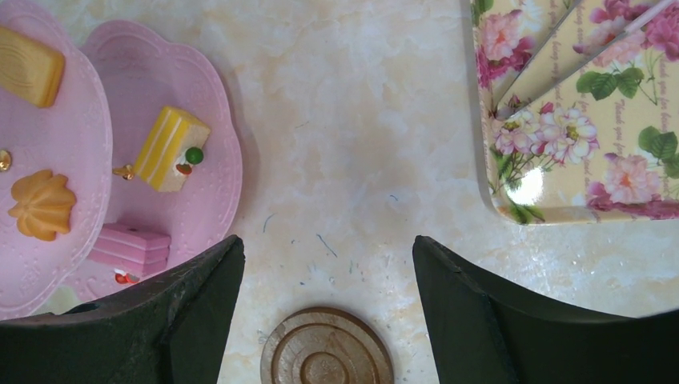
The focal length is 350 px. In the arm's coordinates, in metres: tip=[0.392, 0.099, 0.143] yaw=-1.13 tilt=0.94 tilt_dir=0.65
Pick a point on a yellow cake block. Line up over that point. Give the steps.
Yellow cake block: pixel (31, 63)
Where the gripper would land: (377, 227)
Gap right in the image ~ -0.191 m
Gap up in the image ~ 0.101 m
Image right, in the arm's axes = (cos(yaw), sin(yaw)) = (cos(-1.13), sin(-1.13)) = (0.427, -0.904)
Image up, in the arm's axes = (-sin(yaw), cos(yaw)) = (0.904, 0.427)
Move = gap right * image right + gap up * image up = -0.191 * (0.427, -0.904) + 0.101 * (0.904, 0.427) = (0.010, 0.216) m
Goal = tip + move = (0.392, 0.099) + (0.010, 0.216) = (0.402, 0.315) m
Length of the move = sqrt(0.010**2 + 0.216**2) = 0.216 m
Lined up already (within 0.02 m)? 0.216 >= 0.02, so no
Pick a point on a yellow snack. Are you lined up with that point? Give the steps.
Yellow snack: pixel (43, 196)
Where the gripper would land: (377, 227)
Gap right in the image ~ -0.185 m
Gap up in the image ~ 0.021 m
Image right, in the arm's axes = (cos(yaw), sin(yaw)) = (cos(-1.13), sin(-1.13)) = (0.427, -0.904)
Image up, in the arm's axes = (-sin(yaw), cos(yaw)) = (0.904, 0.427)
Move = gap right * image right + gap up * image up = -0.185 * (0.427, -0.904) + 0.021 * (0.904, 0.427) = (-0.060, 0.176) m
Goal = tip + move = (0.392, 0.099) + (-0.060, 0.176) = (0.332, 0.275) m
Length of the move = sqrt((-0.060)**2 + 0.176**2) = 0.186 m
Lined up (within 0.02 m)? 0.186 >= 0.02, so no
